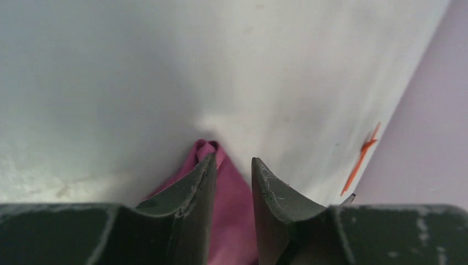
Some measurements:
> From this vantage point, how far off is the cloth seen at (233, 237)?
~20.3 cm.
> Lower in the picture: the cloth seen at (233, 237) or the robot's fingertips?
The cloth seen at (233, 237).
